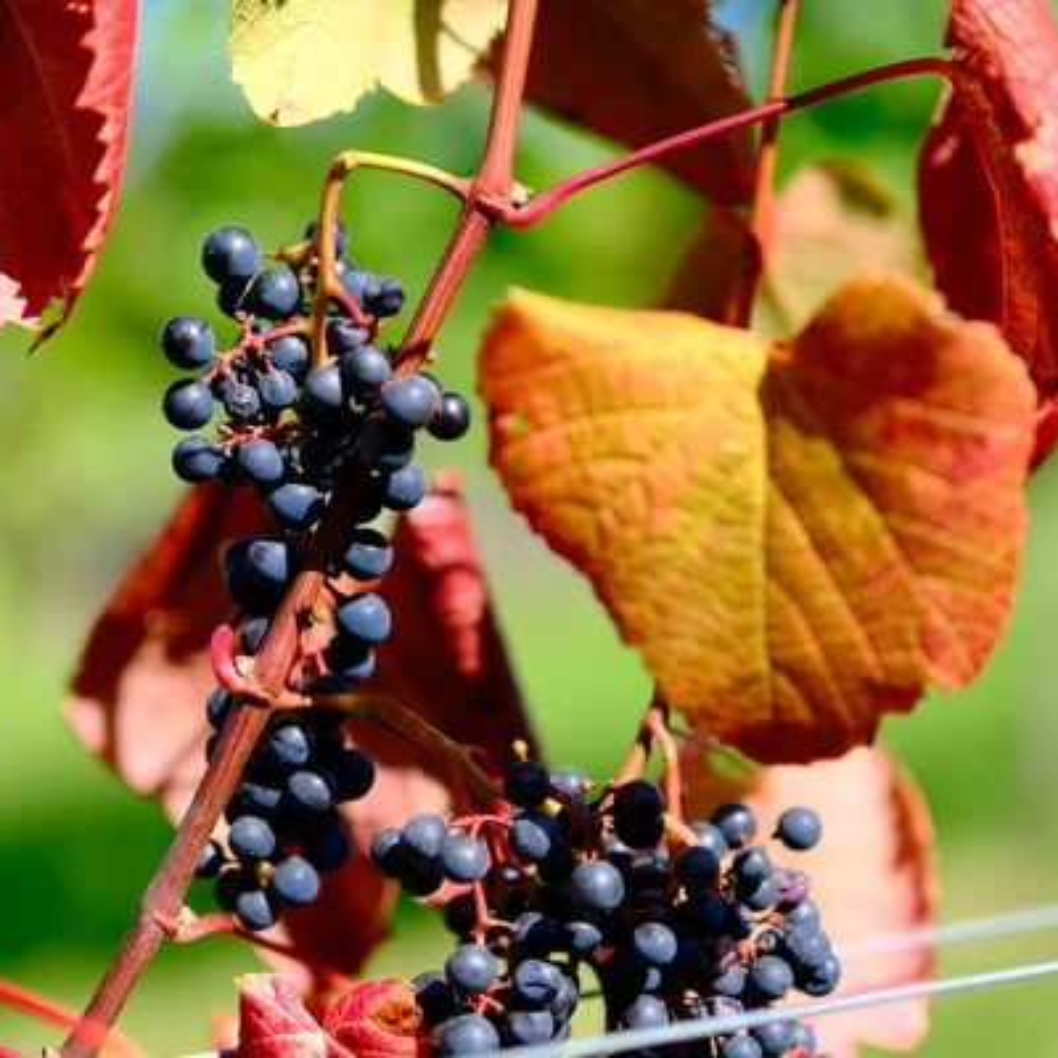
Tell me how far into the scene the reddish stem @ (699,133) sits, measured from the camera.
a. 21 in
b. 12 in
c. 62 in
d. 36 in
a. 21 in
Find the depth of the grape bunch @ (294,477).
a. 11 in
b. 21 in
b. 21 in
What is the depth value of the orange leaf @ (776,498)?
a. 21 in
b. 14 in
a. 21 in
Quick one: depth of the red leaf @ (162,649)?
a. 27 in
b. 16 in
a. 27 in
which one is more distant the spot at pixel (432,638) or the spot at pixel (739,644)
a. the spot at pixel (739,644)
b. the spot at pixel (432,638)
b. the spot at pixel (432,638)
